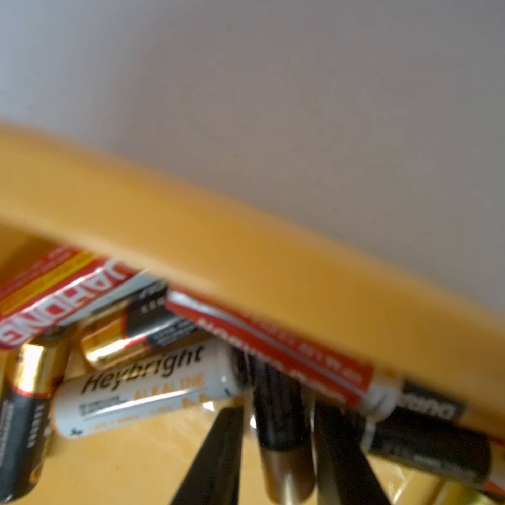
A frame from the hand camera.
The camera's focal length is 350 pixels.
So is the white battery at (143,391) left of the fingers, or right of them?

left

